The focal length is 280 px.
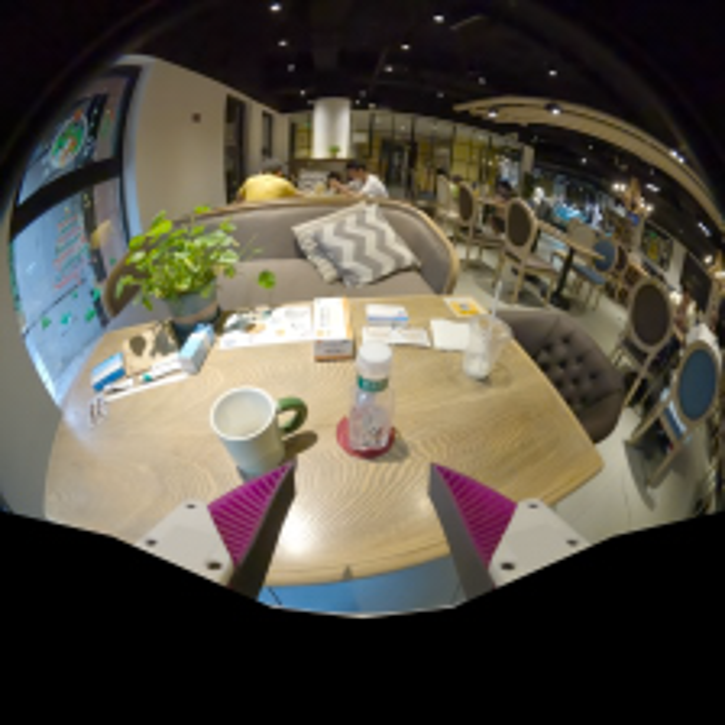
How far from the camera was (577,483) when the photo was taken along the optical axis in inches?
13.28

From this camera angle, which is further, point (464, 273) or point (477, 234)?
point (464, 273)

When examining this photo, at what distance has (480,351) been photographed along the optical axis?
0.487 metres

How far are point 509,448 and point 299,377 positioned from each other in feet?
1.277

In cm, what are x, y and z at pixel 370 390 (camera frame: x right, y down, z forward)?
(0.9, 3.3, 32.7)

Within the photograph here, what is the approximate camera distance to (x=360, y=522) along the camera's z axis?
316 mm

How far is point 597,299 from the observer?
8.840ft

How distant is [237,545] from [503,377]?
0.571 m

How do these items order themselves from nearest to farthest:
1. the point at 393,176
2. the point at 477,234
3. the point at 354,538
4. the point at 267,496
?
1. the point at 267,496
2. the point at 354,538
3. the point at 477,234
4. the point at 393,176

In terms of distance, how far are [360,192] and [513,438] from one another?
109.73 inches

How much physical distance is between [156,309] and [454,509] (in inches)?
52.89

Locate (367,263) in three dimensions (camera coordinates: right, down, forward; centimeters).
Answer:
(2.0, -45.6, 126.8)

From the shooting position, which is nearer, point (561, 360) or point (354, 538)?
point (354, 538)

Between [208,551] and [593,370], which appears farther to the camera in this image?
[593,370]

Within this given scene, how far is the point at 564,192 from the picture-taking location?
4.132 metres

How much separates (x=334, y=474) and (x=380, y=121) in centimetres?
640.2

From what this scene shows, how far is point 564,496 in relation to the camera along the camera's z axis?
0.332 m

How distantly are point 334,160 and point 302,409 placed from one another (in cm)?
443.0

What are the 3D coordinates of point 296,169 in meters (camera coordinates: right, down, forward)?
(-1.037, -2.971, 3.558)

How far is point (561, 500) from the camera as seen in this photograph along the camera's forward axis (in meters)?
0.333

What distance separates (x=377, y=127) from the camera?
431.0 centimetres

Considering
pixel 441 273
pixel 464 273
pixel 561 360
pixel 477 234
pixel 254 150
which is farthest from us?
pixel 254 150

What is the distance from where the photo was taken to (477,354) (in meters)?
0.495
